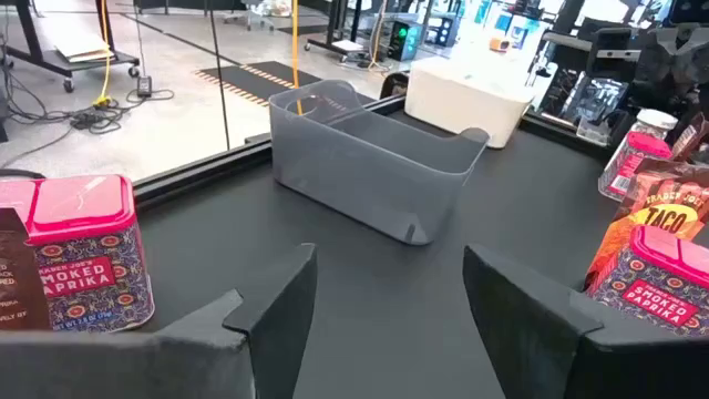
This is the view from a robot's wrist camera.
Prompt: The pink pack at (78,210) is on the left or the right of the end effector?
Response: Left.

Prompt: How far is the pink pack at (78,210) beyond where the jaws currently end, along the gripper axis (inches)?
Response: ~2.4 in.

